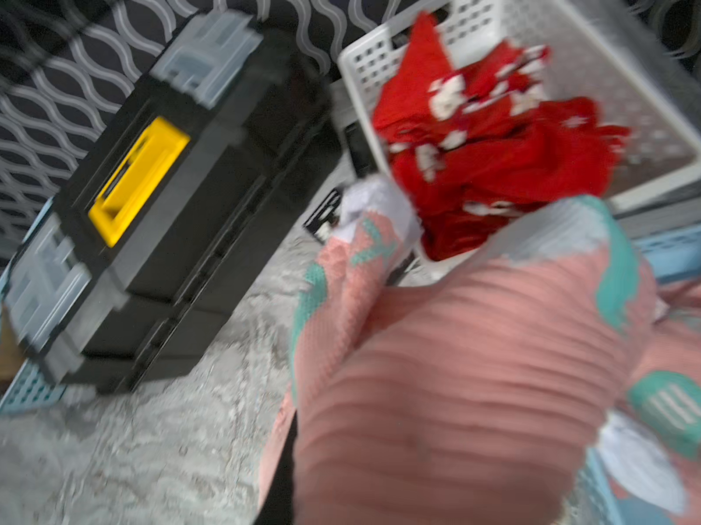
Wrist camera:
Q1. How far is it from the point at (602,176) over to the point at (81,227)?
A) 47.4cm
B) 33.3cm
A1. A

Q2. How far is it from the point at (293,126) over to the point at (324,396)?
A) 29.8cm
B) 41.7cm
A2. A

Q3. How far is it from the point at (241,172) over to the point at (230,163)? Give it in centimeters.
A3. 1.7cm

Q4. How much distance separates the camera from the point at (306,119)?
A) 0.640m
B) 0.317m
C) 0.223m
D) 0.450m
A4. B

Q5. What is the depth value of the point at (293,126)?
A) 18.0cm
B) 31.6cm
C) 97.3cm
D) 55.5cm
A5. B

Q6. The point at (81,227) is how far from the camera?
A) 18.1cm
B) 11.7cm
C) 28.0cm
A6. C

